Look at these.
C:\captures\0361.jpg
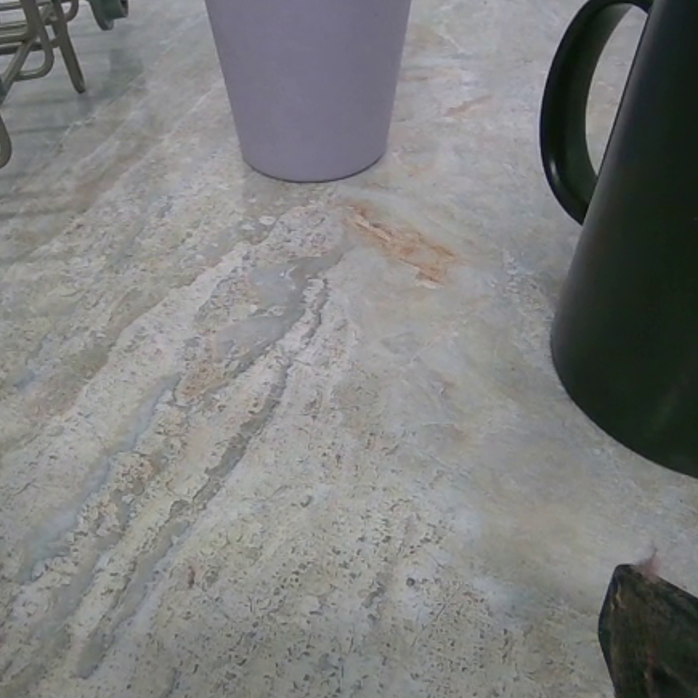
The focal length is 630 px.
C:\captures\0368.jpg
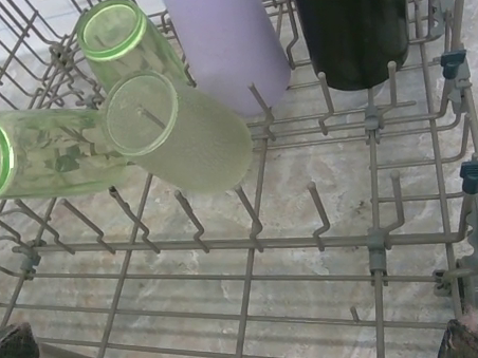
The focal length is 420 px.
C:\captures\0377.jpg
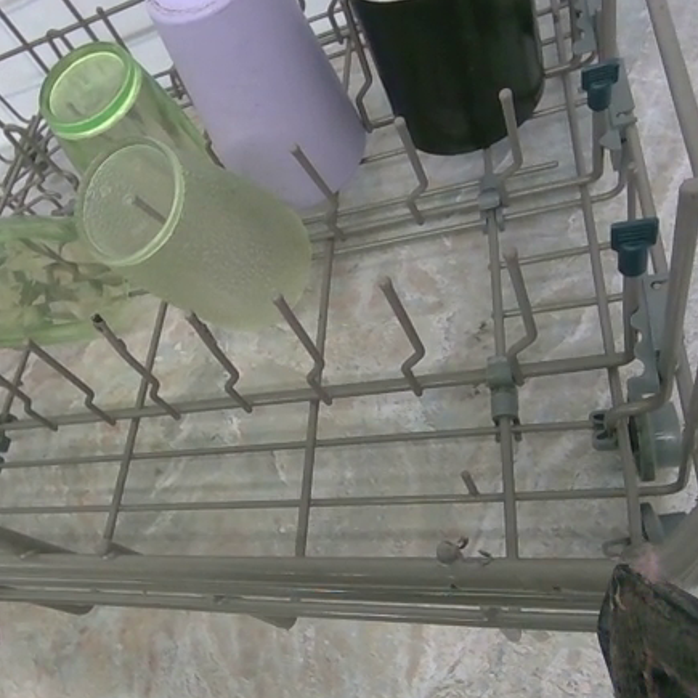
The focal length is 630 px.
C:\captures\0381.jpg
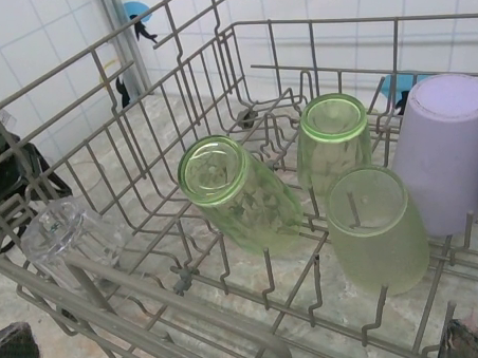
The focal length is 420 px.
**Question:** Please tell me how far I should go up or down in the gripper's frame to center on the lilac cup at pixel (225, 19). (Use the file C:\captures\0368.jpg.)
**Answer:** 5.6 centimetres up.

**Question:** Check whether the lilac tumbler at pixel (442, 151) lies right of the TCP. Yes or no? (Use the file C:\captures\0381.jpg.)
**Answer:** Yes.

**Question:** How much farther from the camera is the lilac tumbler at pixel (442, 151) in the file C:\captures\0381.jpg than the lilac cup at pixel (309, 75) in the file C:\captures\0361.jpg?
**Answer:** 12.6 centimetres.

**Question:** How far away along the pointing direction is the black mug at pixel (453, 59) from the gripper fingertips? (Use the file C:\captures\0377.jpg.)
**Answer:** 25.1 centimetres.

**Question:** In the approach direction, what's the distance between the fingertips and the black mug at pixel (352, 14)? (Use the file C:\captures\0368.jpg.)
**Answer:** 23.3 centimetres.

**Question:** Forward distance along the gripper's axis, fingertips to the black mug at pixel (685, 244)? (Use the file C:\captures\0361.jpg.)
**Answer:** 4.7 centimetres.

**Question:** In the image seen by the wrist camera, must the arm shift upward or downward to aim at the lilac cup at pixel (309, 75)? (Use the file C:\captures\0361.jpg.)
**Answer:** Up.

